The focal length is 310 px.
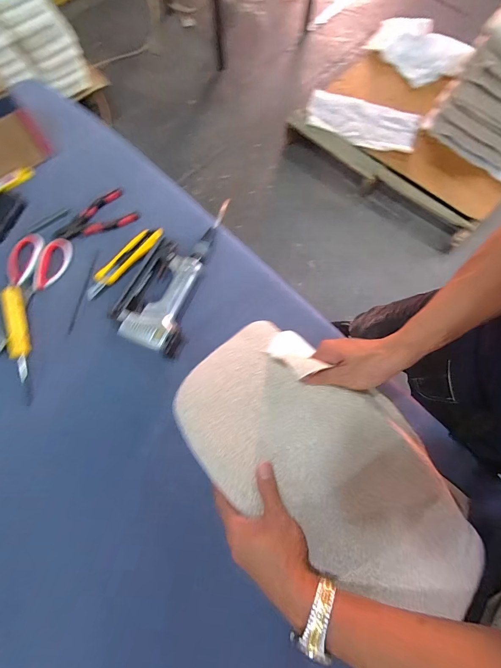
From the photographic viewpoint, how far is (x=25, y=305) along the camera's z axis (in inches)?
20.87

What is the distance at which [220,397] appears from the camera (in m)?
0.396

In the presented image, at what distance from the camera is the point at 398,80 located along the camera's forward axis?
161.6cm

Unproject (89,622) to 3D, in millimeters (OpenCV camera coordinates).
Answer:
(-272, 487, 524)

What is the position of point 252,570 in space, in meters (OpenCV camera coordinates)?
(0.002, 0.242, 0.317)

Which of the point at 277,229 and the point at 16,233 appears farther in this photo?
the point at 277,229

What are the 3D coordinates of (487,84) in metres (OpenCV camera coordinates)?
(0.936, -0.985, 1.223)

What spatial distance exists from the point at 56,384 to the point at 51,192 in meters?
0.381

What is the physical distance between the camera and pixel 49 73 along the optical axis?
1499 mm

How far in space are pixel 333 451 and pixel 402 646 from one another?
0.554 feet

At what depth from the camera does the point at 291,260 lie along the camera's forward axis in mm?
1442

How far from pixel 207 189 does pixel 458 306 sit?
4.794 ft

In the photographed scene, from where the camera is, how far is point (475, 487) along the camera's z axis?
473 mm

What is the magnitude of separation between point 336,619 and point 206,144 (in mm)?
1916

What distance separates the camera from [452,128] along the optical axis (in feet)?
4.487

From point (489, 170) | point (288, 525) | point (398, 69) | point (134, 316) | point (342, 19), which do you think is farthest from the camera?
point (342, 19)

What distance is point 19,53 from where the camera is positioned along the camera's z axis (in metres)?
1.372

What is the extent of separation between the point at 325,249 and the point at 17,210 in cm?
118.8

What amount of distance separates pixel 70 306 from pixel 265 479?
0.452 meters

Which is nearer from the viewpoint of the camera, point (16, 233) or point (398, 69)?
point (16, 233)

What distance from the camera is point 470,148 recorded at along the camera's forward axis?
53.88 inches

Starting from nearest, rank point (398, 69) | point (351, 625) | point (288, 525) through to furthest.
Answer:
point (351, 625)
point (288, 525)
point (398, 69)

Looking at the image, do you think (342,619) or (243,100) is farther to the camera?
(243,100)
